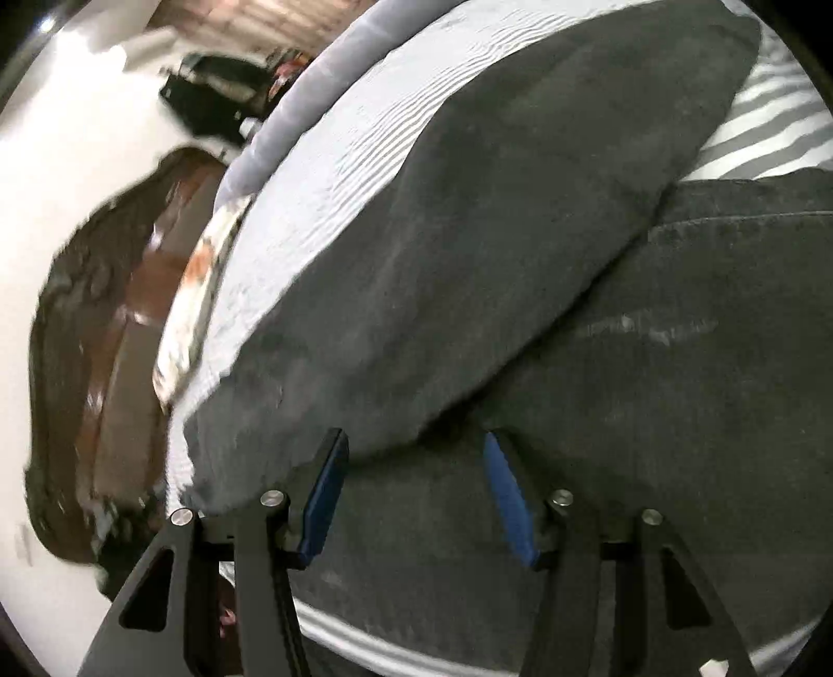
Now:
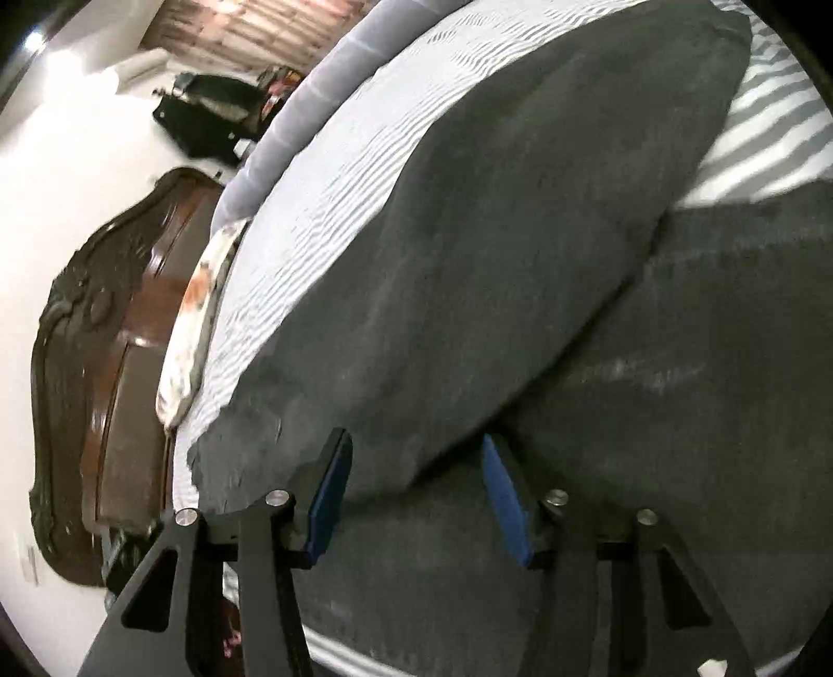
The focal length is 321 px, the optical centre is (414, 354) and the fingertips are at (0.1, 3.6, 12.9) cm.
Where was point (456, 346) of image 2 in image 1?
[463, 306]
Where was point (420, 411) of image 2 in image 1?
[427, 368]
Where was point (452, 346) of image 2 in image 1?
[458, 306]
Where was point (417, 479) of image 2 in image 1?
[424, 432]
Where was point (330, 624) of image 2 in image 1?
[325, 596]
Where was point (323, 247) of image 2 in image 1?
[330, 219]
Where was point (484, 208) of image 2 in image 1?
[493, 182]
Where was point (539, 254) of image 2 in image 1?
[547, 220]
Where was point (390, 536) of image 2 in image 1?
[391, 499]
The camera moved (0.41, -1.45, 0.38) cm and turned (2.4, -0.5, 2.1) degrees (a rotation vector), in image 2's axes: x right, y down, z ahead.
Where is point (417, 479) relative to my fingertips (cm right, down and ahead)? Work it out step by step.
Same point in image 1: (424, 432)
Lens distortion: too large to triangulate
Depth: about 12.5 cm
Right of the camera: about 0.1 cm
Down from the camera: about 5.2 cm
From the fingertips = (right, down, depth) - fingertips = (0.1, 5.2, 12.5) - (0.1, 3.6, 12.9) = (0.0, 1.6, -0.4) cm
Would the fingertips close on that exact spot? maybe
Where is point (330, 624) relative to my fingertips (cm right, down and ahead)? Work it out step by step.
Same point in image 1: (325, 596)
Lens distortion: too large to triangulate
Depth: about 13.6 cm
Right of the camera: about -5.1 cm
Down from the camera: about 16.2 cm
From the fingertips = (right, down, depth) - fingertips = (-5.1, 16.2, 13.6) - (0.1, 3.6, 12.9) = (-5.2, 12.6, 0.7) cm
Would the fingertips close on that exact spot? no
